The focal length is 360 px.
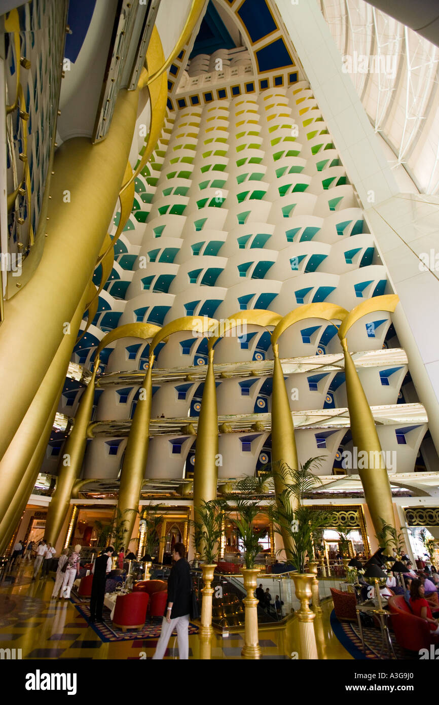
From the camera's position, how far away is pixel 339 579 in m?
9.02

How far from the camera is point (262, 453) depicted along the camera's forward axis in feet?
61.6

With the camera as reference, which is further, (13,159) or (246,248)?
(246,248)

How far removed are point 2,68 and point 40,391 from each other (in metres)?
4.15

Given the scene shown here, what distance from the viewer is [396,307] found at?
16.6 metres

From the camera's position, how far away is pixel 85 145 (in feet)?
9.09

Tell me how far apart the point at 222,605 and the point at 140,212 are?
2467 cm

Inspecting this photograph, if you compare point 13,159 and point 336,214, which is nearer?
point 13,159

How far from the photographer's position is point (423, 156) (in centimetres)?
2117

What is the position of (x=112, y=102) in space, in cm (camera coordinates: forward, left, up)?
(284, 84, 197)

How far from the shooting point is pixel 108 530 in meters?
12.2

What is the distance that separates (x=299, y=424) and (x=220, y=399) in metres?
4.46

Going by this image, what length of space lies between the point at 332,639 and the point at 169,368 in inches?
553

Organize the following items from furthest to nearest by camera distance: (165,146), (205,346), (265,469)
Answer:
(165,146) > (205,346) > (265,469)

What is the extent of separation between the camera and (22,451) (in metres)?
4.06

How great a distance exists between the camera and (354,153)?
21.3m

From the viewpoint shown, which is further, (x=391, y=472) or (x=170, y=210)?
(x=170, y=210)

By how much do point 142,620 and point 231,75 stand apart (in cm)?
4502

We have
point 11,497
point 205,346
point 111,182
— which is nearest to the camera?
point 111,182

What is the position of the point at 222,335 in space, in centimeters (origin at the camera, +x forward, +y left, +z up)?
(1789, -16, 84)

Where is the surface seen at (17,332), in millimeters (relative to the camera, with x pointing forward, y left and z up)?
(1817, 1014, 98)

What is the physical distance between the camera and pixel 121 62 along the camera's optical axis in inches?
114

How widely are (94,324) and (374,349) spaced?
14.8 meters
